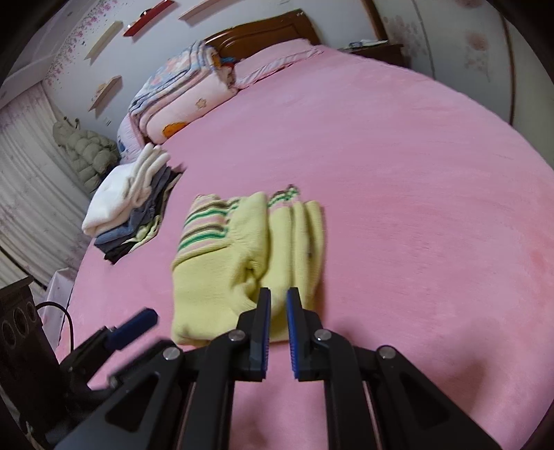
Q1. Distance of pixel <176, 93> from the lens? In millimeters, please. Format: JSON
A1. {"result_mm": 952}

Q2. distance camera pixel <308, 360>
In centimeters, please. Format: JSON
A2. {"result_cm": 6.9}

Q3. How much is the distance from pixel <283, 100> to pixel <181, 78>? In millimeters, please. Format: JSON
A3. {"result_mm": 805}

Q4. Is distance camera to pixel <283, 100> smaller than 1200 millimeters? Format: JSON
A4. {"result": true}

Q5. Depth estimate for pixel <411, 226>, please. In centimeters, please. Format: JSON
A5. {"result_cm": 18.5}

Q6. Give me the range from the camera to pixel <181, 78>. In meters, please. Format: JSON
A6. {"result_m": 0.878}

